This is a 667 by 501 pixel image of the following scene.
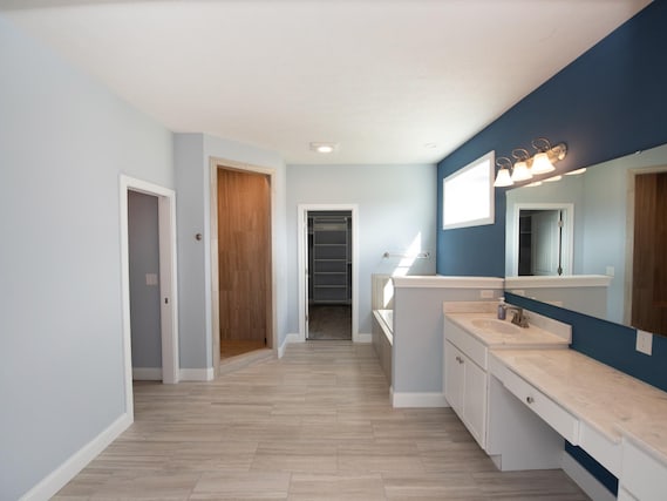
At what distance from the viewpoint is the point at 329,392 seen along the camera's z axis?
3150mm

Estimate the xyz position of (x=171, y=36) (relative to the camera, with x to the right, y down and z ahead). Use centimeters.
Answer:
(-89, -117, 174)

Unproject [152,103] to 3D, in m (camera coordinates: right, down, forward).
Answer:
(-1.50, -1.22, 2.62)

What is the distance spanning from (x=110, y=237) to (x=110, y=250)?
10cm

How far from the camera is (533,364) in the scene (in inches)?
70.6

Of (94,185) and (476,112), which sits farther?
(476,112)

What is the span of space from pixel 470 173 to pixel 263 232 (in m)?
2.73

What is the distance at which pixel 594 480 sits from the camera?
1823 mm

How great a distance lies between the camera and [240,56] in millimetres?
1928

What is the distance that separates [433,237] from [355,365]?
2.21m

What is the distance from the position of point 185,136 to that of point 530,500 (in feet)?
13.5

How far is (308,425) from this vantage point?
2589 millimetres

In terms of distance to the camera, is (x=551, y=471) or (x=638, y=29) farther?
(x=551, y=471)

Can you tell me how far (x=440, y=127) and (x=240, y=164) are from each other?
7.30ft

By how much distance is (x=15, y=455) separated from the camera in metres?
1.63

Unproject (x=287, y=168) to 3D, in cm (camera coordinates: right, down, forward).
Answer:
(-69, -124, 476)

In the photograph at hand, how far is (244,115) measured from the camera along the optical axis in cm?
286

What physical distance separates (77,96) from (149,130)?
0.85 m

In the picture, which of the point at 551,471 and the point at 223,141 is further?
the point at 223,141

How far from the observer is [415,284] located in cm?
283

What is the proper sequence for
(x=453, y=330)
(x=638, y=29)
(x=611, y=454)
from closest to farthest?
(x=611, y=454), (x=638, y=29), (x=453, y=330)

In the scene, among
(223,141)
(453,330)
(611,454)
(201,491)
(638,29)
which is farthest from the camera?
(223,141)

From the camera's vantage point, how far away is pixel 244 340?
459cm
